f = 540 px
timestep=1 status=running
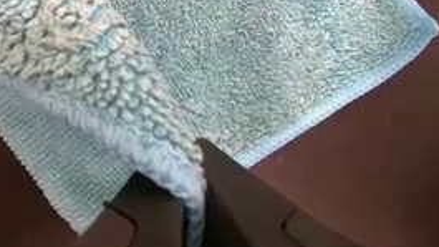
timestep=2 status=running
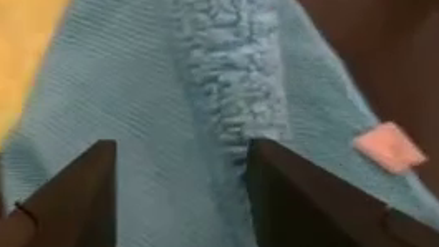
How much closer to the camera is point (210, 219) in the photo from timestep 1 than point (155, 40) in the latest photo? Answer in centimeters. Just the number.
5.3
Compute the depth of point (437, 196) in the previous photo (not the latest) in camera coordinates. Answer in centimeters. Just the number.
22.8
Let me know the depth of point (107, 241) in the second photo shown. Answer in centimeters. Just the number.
8.8
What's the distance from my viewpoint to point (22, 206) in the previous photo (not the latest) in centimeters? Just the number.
17.6
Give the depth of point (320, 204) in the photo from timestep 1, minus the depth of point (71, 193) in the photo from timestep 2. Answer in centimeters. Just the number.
13.3
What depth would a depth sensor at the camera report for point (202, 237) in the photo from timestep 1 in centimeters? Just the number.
8.9
